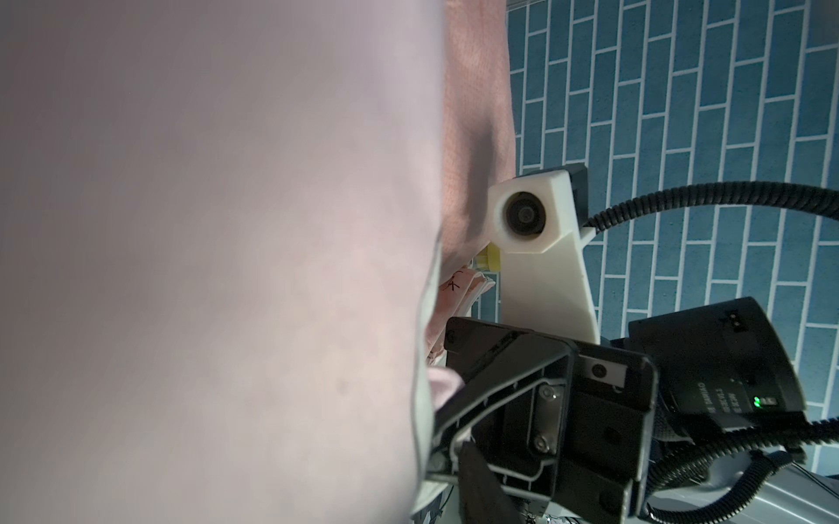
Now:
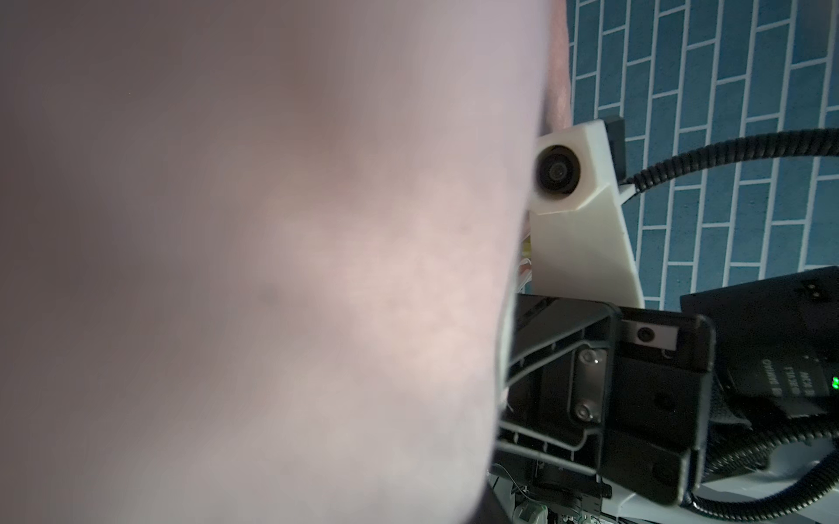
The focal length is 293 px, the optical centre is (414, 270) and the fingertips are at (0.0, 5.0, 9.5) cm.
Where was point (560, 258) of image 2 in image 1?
[527, 295]
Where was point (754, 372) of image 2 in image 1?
[692, 394]
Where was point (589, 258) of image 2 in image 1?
[552, 297]
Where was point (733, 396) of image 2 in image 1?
[676, 415]
